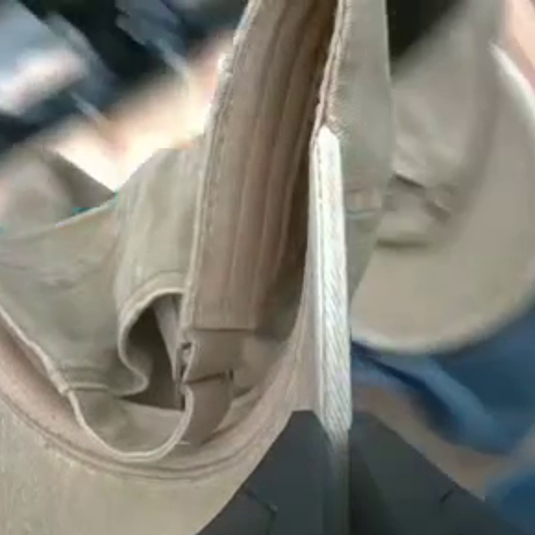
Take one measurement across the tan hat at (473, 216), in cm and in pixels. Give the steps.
True span ≈ 16.7 cm
Endpoints: (450, 349), (502, 52)
Span in the image = √((502 − 450)² + (349 − 52)²) = 302 px
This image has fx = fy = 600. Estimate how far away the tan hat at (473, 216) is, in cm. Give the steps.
Depth = focal length × true span ÷ span in the image = 600 × 16.7 ÷ 302 = 33.2 cm
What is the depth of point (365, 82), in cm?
12.8
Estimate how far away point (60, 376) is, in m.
0.192
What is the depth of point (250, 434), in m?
0.167
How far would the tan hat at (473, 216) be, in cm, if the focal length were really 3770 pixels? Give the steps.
Depth = focal length × true span ÷ span in the image = 3770 × 16.7 ÷ 302 = 208.5 cm
